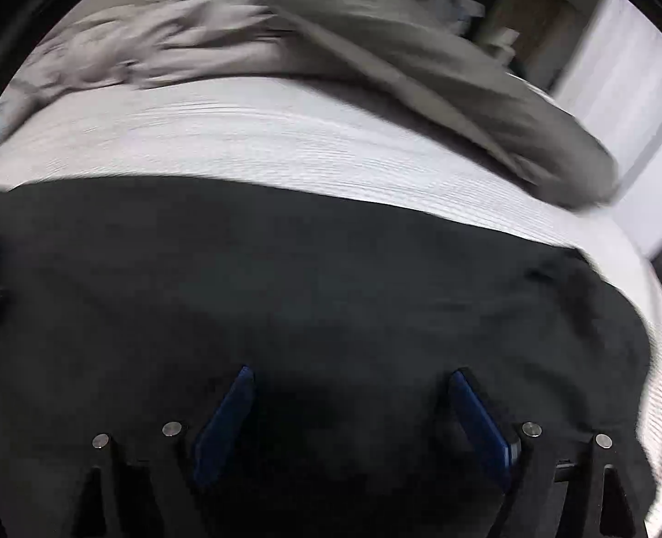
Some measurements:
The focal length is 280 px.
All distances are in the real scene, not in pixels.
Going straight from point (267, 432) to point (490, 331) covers 13 centimetres.
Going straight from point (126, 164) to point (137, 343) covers 21 centimetres.
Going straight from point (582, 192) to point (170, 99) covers 72 centimetres.
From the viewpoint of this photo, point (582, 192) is 34 centimetres away.
